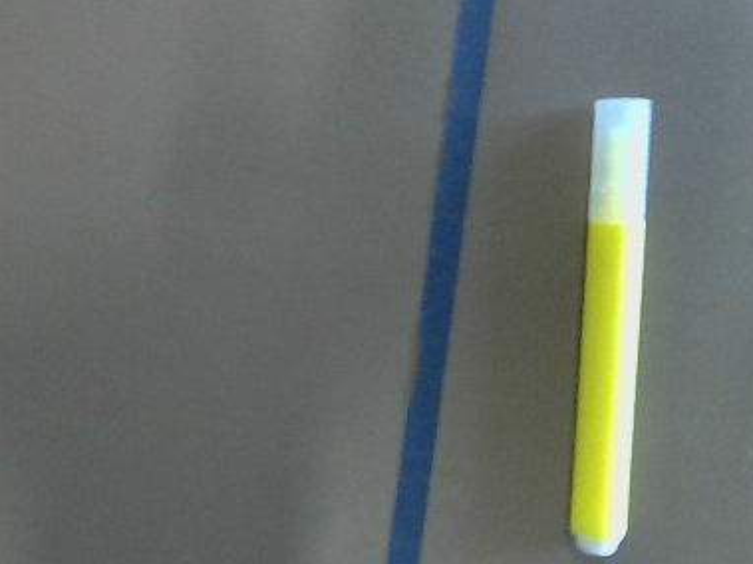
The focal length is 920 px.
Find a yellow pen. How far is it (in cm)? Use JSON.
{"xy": [620, 130], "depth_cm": 26.3}
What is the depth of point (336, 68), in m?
0.280
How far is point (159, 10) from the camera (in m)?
0.285
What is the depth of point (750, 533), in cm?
27.7
